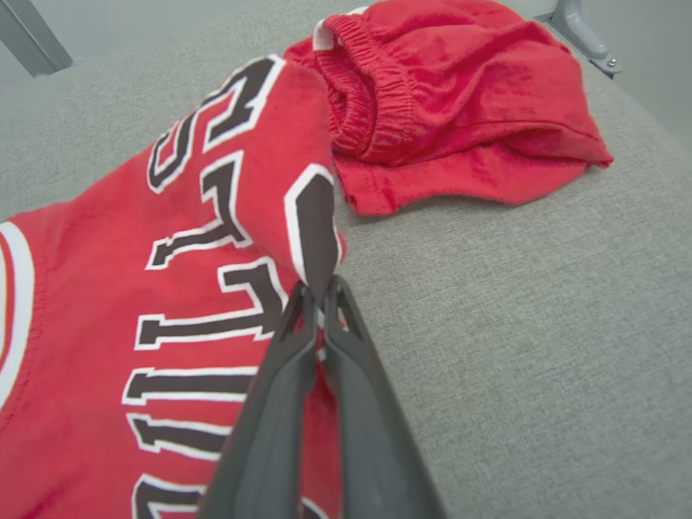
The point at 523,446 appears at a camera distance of 15.4 cm.
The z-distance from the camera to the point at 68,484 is 11.8 cm.
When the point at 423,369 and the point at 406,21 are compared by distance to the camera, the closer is the point at 423,369.
